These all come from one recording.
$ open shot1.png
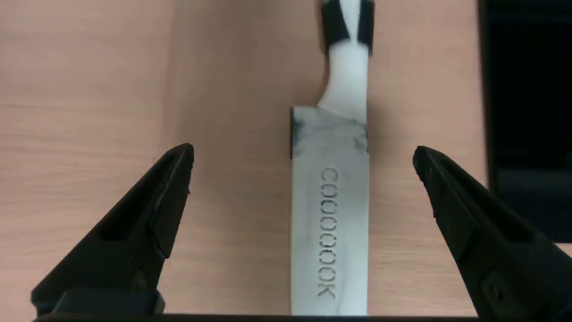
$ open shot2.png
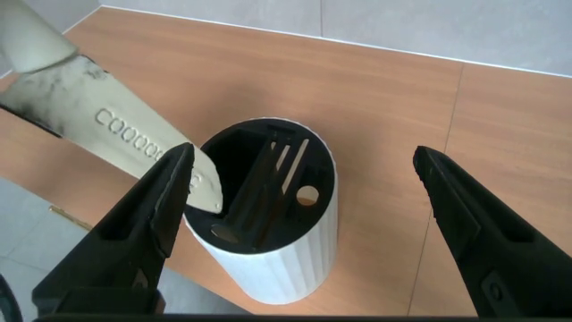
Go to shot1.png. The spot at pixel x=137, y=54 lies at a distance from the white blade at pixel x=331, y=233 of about 17.1cm.
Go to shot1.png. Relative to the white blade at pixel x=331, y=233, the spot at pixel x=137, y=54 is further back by 2.9cm.
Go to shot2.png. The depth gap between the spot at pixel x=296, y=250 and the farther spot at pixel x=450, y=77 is 35.3cm.
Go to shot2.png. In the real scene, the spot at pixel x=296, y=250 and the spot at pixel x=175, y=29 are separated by 86.9cm, point to point.
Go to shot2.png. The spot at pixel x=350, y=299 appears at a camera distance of 39.1cm.
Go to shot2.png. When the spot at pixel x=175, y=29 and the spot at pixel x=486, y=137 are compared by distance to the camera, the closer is the spot at pixel x=486, y=137.
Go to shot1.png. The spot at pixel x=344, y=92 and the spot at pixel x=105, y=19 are 16.9cm apart.
